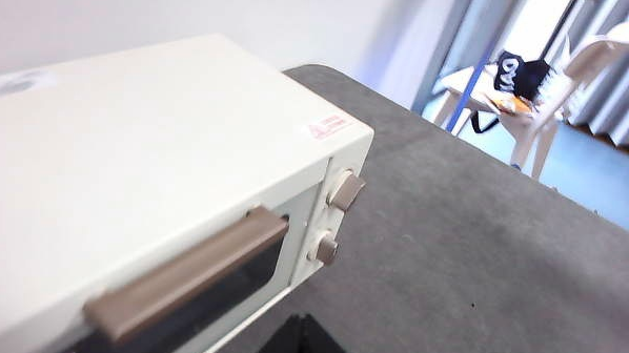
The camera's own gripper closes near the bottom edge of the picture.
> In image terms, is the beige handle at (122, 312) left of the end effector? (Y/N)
Y
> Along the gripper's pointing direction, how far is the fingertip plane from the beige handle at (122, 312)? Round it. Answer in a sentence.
Measured along the approach axis, the fingertips are short of the beige handle at (122, 312) by 11 cm.
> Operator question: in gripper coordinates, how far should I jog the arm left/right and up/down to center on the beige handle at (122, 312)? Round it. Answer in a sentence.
In the gripper's own frame, pointing the fingers straight at the beige handle at (122, 312) calls for a shift of 9 cm left and 5 cm down.
